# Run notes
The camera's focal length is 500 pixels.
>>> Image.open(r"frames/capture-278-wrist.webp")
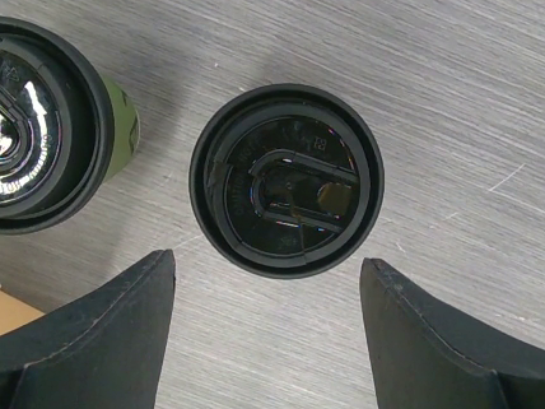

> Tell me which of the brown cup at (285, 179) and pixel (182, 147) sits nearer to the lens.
The brown cup at (285, 179)
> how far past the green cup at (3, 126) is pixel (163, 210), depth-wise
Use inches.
About 5.0 inches
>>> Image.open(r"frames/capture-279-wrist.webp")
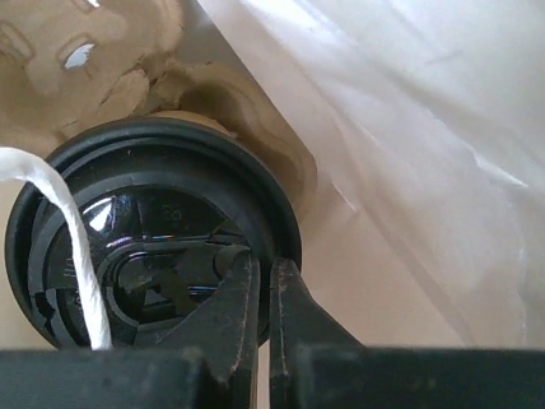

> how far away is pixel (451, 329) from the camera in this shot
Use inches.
About 14.5 inches
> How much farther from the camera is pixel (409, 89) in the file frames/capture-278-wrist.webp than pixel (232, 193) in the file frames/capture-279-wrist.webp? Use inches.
6.6 inches
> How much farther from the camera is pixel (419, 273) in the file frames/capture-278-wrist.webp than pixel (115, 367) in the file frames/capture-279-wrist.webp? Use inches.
11.6 inches
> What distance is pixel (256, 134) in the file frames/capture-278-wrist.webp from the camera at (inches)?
About 8.3 inches
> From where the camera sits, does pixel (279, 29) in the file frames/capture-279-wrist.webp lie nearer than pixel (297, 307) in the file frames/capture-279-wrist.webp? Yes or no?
No
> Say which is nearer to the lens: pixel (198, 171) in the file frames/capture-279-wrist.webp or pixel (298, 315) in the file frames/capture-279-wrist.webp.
Pixel (298, 315) in the file frames/capture-279-wrist.webp
